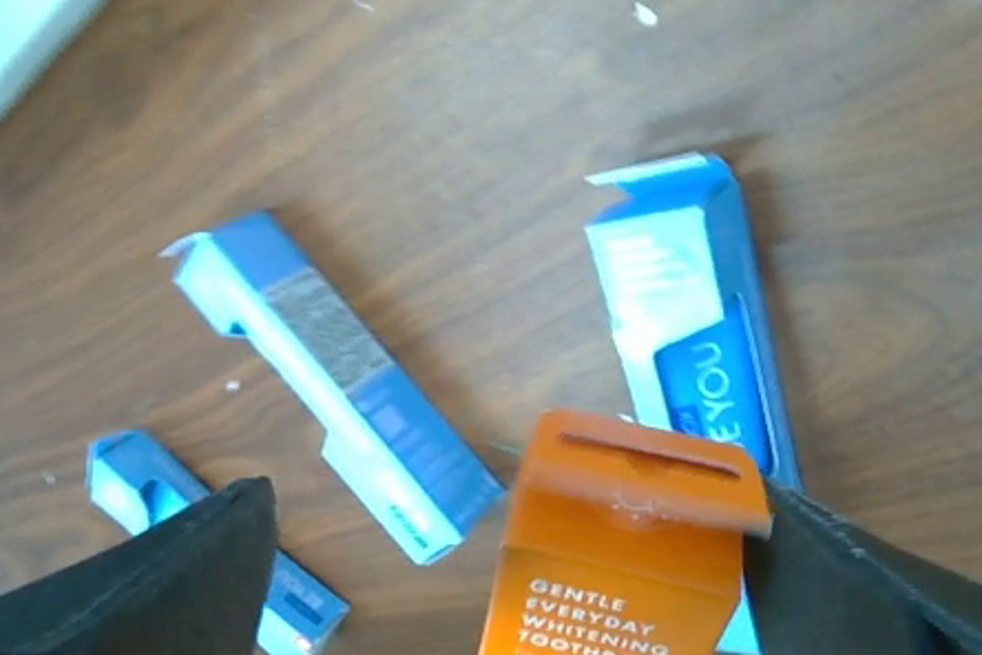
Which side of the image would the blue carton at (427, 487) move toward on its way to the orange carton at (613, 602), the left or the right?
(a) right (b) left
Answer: a
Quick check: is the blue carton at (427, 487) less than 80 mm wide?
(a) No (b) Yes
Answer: b
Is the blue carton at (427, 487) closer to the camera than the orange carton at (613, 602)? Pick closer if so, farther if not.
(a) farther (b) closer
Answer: a
